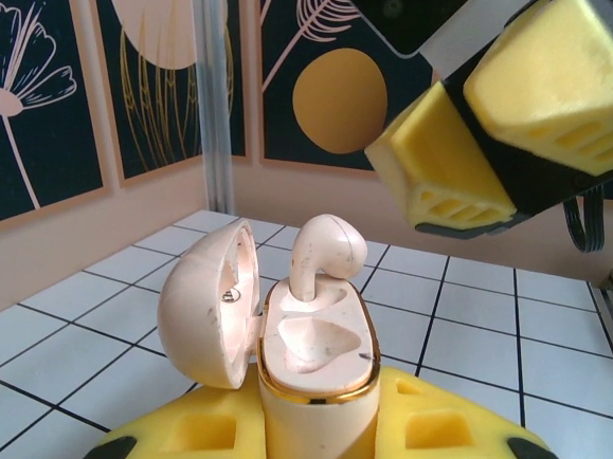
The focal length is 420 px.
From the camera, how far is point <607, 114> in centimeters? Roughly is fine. Around 10 cm.
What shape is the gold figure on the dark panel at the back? It is a rounded, nearly circular oval.
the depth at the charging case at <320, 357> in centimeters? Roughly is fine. Around 8 cm.
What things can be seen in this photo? An open earbud case with one earbud, yellow gripper parts, a white tiled surface, and walls with dark botanical-style panels are in view.
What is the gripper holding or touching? An open earbud charging case
